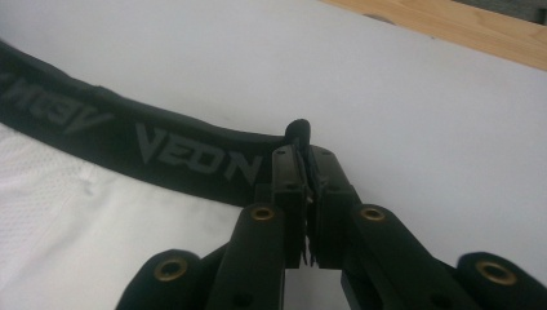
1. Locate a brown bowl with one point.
Not found
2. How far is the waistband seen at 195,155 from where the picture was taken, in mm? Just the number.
129
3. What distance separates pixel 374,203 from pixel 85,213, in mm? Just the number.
152
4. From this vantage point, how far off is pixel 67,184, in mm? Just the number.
152
